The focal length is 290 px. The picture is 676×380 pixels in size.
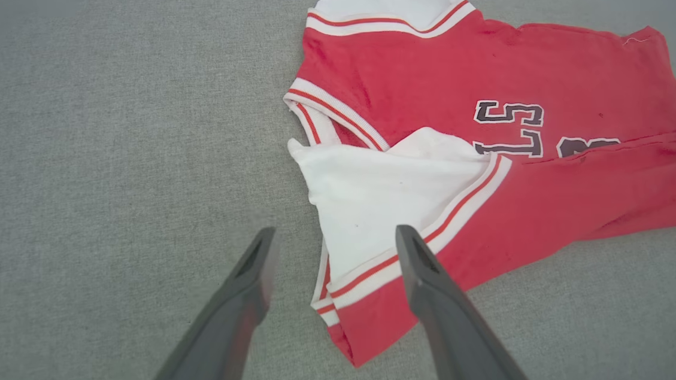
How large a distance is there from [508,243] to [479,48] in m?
0.190

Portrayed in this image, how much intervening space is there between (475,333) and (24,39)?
1.324ft

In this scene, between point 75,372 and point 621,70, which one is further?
point 621,70

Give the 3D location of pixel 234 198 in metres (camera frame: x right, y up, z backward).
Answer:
(-0.072, -0.006, -0.205)

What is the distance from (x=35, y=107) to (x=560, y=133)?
1.427 ft

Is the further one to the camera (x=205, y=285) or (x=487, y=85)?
(x=487, y=85)

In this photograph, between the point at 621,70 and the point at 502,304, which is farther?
the point at 621,70

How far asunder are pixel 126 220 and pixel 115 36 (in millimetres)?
183

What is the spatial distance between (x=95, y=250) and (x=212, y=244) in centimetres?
7.3

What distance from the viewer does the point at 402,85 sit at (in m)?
0.249

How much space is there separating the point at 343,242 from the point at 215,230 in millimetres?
86

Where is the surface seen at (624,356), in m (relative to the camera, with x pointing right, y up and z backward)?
(0.209, -0.123, -0.203)

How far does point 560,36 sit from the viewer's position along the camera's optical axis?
30.5cm

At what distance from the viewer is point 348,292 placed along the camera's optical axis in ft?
0.583

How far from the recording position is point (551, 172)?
23.0 cm

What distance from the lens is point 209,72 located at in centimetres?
24.7

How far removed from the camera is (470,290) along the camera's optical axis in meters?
0.202

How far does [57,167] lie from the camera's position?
205 millimetres

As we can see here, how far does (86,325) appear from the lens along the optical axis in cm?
17.0

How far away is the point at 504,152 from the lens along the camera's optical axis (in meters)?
0.233

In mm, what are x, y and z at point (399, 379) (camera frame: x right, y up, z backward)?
(38, -119, -183)
